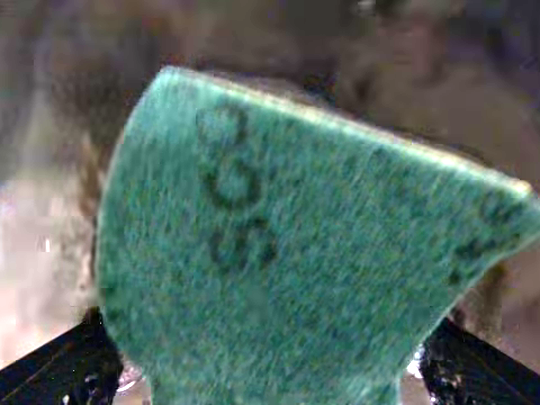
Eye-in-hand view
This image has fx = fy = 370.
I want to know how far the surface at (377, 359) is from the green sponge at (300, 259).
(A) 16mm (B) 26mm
(B) 26mm

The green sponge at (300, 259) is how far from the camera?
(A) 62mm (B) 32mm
(A) 62mm

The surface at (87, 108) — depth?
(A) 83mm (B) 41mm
(A) 83mm

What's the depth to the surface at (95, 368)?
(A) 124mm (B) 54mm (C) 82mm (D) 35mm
(C) 82mm

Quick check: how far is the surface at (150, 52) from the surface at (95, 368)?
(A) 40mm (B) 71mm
(B) 71mm

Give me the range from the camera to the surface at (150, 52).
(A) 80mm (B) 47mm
(A) 80mm

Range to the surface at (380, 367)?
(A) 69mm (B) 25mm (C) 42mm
(A) 69mm

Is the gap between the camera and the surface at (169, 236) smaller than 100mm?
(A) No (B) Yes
(B) Yes

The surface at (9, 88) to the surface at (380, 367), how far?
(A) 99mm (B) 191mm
(A) 99mm

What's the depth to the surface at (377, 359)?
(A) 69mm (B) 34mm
(A) 69mm

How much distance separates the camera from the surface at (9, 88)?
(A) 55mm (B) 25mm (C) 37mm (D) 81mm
(D) 81mm

